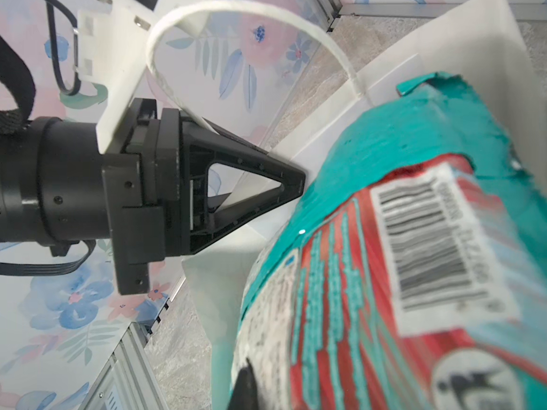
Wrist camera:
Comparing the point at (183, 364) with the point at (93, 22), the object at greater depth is the point at (183, 364).
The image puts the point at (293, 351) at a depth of 7 cm.
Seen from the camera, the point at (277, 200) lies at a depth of 19 cm.
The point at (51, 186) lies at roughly 14 cm from the camera.
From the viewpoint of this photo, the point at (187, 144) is 15 cm away.
